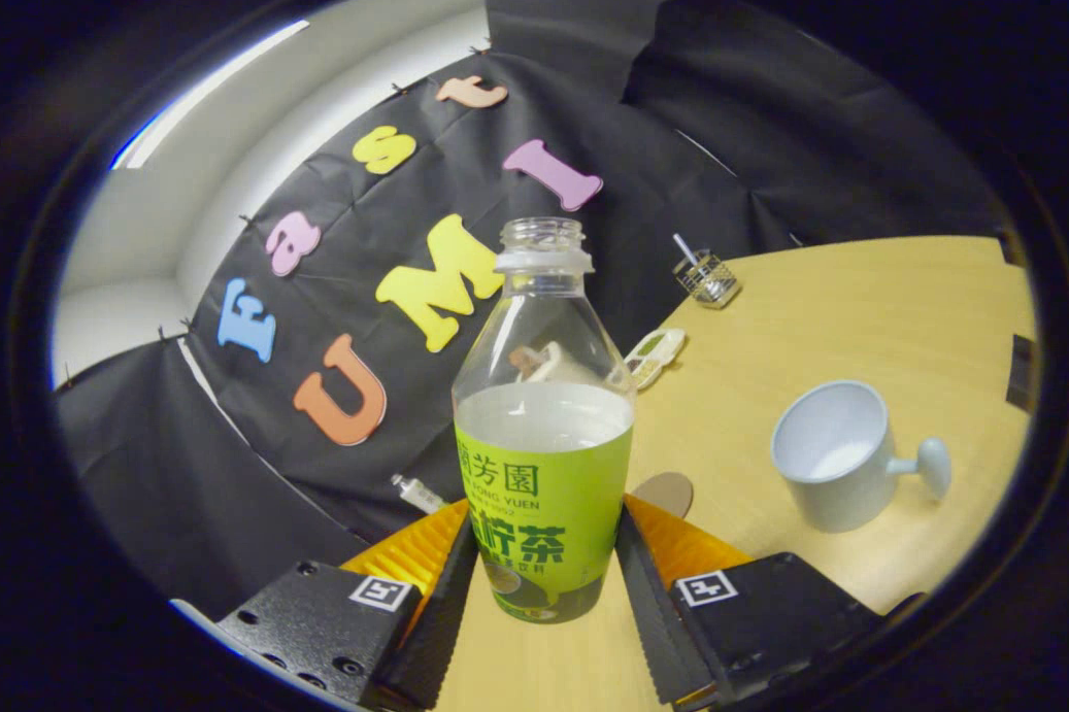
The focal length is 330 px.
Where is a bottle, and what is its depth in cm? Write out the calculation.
Pixel: (541, 388)
Opposite edges: (456, 428), (633, 411)
Span in the image = √((633 - 456)² + (428 - 411)²) = 178 px
Physical span ≈ 5.2 cm
Depth = focal length · physical span / span in the image = 330 · 5.2 / 178 = 9.6 cm
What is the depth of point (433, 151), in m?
0.758
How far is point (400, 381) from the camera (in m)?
0.814
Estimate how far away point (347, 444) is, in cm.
79.5
